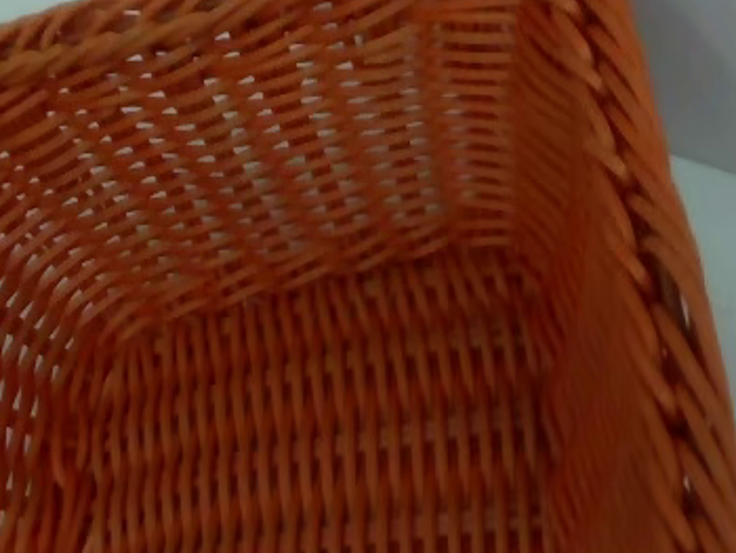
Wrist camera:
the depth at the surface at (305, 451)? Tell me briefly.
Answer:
Maybe 33.2 centimeters.
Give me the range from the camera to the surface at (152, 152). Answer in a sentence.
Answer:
The camera is 32.5 centimeters from the surface at (152, 152).
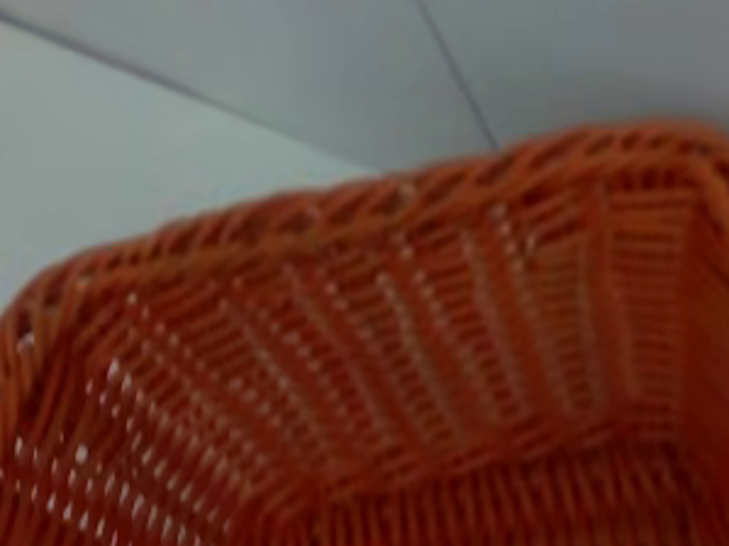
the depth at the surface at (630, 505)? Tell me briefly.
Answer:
Maybe 37.8 centimeters.
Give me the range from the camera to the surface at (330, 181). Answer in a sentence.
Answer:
The camera is 50.8 centimeters from the surface at (330, 181).
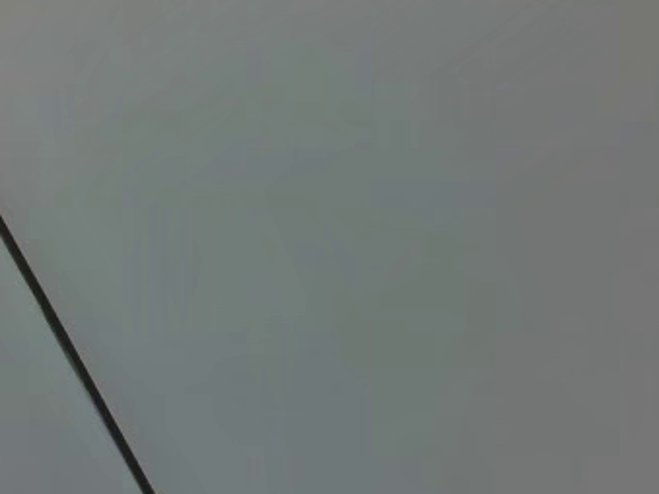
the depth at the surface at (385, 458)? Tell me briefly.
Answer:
Maybe 30.7 centimeters.
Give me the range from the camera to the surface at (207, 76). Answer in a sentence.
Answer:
The camera is 31.8 centimeters from the surface at (207, 76).
